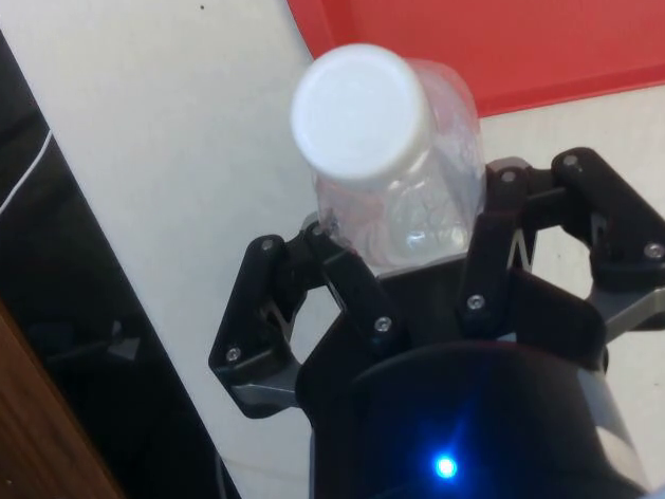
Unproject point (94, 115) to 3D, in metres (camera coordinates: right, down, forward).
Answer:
(-0.194, -0.109, 0.530)

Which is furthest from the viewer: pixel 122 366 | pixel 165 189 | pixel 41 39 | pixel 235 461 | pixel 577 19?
pixel 122 366

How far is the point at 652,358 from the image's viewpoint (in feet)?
1.817

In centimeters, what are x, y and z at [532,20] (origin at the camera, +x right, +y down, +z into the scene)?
(13.0, -14.9, 42.4)

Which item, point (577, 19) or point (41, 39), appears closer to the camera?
point (577, 19)

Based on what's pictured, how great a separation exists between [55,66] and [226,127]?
142 mm

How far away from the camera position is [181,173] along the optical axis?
1.782ft

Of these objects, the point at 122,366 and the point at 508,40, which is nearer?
the point at 508,40

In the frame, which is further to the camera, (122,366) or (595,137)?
(122,366)

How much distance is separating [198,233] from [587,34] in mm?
346

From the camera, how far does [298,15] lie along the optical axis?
42.1 centimetres

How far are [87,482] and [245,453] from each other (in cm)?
30.7

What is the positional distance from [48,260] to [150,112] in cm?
135.3

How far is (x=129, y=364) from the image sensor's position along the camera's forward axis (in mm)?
1899

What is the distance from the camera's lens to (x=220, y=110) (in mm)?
504

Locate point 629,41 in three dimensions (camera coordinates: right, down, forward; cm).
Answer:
(19.2, -13.4, 42.1)

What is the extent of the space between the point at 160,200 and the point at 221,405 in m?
0.250

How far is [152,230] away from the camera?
1.912 ft

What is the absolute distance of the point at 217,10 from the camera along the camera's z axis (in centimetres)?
46.2

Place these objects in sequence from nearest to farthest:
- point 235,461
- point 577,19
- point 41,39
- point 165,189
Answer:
point 577,19 < point 41,39 < point 165,189 < point 235,461

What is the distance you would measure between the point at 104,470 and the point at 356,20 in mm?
712

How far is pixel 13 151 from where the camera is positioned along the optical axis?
1.385 m

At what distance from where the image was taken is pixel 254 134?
51.0 centimetres
